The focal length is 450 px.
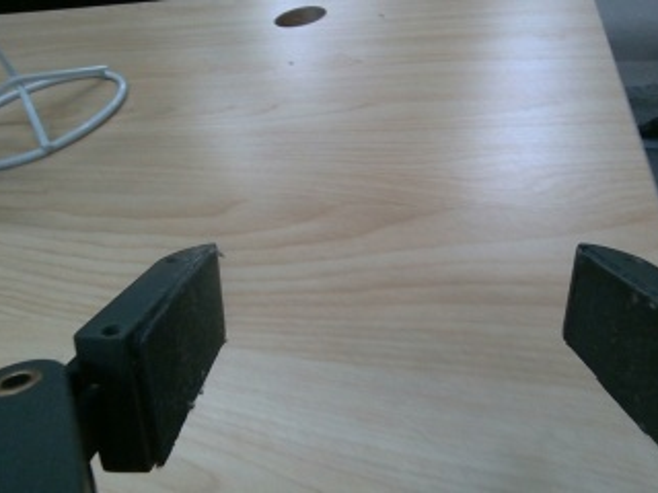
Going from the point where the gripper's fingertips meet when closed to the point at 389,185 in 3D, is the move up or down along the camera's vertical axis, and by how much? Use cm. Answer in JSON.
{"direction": "up", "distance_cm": 3.7}

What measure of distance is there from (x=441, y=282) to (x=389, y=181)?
0.231 feet

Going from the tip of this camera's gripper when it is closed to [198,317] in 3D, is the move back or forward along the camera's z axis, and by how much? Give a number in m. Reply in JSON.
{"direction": "back", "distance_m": 0.023}

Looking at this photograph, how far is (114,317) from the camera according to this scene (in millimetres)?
71

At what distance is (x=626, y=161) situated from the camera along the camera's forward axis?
0.20 metres

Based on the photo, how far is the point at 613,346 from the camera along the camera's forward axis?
78 mm

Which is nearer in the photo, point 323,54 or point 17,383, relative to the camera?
point 17,383

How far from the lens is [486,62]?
0.970 feet

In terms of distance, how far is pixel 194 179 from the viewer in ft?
0.87

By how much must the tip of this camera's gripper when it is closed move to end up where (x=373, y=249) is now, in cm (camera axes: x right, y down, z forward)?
(0.4, -0.5, 8.8)

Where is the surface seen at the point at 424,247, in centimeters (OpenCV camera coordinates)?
(4.2, 0.0, 19.4)

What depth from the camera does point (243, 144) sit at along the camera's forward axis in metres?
0.28

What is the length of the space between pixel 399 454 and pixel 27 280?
20.1 cm

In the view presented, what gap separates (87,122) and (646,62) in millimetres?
1769

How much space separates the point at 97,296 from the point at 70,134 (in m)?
0.17

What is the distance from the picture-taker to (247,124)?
297 millimetres

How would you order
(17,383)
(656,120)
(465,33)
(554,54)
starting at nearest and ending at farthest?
1. (17,383)
2. (554,54)
3. (465,33)
4. (656,120)

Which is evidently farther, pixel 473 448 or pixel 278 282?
pixel 278 282

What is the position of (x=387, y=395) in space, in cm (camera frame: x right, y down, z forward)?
(2.0, 5.1, 15.2)

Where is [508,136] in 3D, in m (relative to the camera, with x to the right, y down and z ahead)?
(0.098, -0.060, 0.237)

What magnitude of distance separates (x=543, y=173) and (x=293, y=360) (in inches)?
5.83

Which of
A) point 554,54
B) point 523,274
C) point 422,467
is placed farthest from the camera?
point 554,54

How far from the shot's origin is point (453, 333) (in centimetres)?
16.3

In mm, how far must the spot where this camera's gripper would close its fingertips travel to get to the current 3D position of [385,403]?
61

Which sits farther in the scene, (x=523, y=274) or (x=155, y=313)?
(x=523, y=274)

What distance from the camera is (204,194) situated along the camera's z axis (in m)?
0.25

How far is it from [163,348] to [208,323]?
0.061ft
